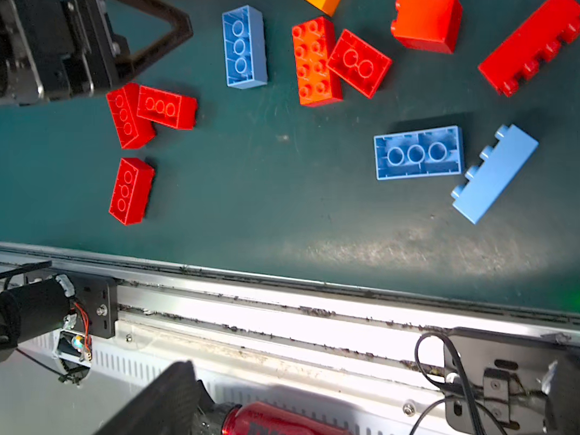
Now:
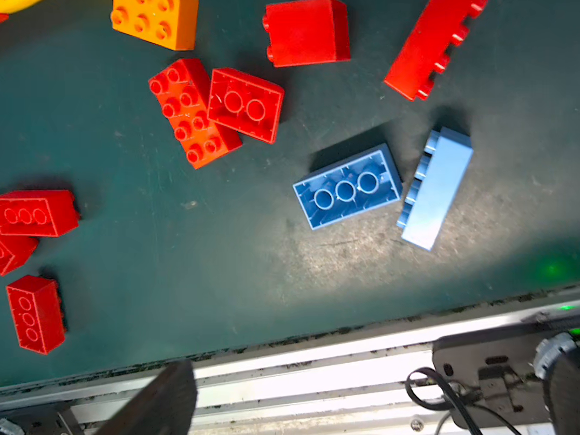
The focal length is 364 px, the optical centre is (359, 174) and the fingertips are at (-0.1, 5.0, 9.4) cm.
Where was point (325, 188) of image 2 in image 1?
[399, 147]
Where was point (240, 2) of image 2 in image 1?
out of view
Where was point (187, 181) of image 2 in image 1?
[287, 118]
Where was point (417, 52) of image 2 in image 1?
[513, 50]
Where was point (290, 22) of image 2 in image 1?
[417, 5]
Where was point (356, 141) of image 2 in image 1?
[436, 120]
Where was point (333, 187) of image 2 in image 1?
[406, 148]
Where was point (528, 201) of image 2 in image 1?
[575, 217]
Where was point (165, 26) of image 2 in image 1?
out of view
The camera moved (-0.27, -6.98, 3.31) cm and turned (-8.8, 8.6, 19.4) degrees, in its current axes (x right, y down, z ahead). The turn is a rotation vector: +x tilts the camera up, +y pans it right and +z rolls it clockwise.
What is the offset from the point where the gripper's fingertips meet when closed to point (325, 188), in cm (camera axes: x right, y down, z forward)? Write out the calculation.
In image 1: (399, 147)
Lens distortion: small
With the camera's turn undone = (399, 147) rotated by (8.8, -8.6, -19.4) degrees = (324, 88)
Shift in y = 88 − 188 = -100 px
Pixels from centre = 88 − 174 = -86 px
Depth = (focal length × move down − pixels from centre × move ahead) / shift = (364 × (-6.98) − (-86) × 3.31) / (-100) = (-2540.72 − (-284.66)) / (-100) = -2256.06 / (-100) = 22.6 cm
Right of the camera = (x − centre x) × depth / focal length = (325 − 359) × 22.6 / 364 = -2.1 cm
Down from the camera = (y − centre y) × depth / focal length = (188 − 174) × 22.6 / 364 = 0.9 cm
Offset = (right, down, depth) − fingertips = (-2.1, 0.9, 22.6) − (-0.1, 5.0, 9.4) = (-2.0, -4.1, 13.2) cm
If I closed now, would that point be between the fingertips? no
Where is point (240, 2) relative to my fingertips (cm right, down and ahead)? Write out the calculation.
In image 1: out of view, so can't triangulate
Estimated depth ≈ 23.5 cm
Right of the camera ≈ -7.7 cm
Down from the camera ≈ -10.4 cm
Offset = (right, down, depth) − fingertips = (-7.7, -10.4, 23.5) − (-0.1, 5.0, 9.4) = (-7.6, -15.4, 14.1) cm
If I closed now, would that point be between the fingertips? no
